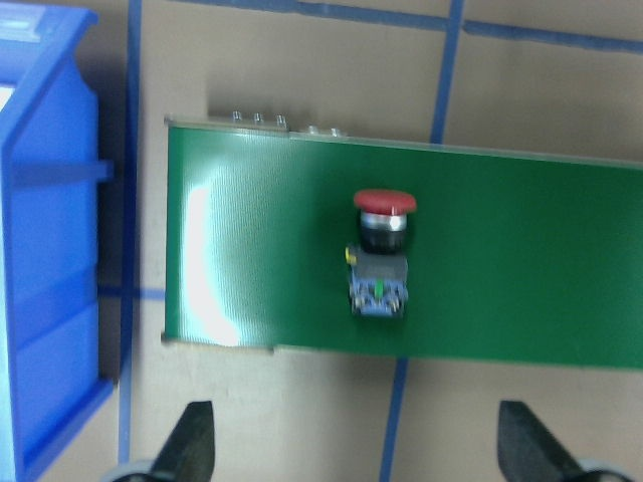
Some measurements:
Prompt: How far away from the viewer does the point at (533, 329) sit?
Response: In this image, the depth of the point at (533, 329) is roughly 330 millimeters.

Prompt: Seen from the camera, which is farther off, the point at (592, 20) or the point at (176, 163)?
Response: Between the point at (592, 20) and the point at (176, 163), the more distant from the lens is the point at (592, 20).

Prompt: So how far away from us is the point at (370, 72) in this picture?
Response: The distance from the camera to the point at (370, 72) comes out to 359 millimeters.

Prompt: From where this photo was taken, how far away is the point at (149, 378)?
Response: The distance from the camera to the point at (149, 378) is 407 millimeters.

Prompt: Can you see whether the point at (540, 96) or the point at (190, 149) is farther from the camera?
Response: Given the point at (540, 96) and the point at (190, 149), the farther one from the lens is the point at (540, 96).

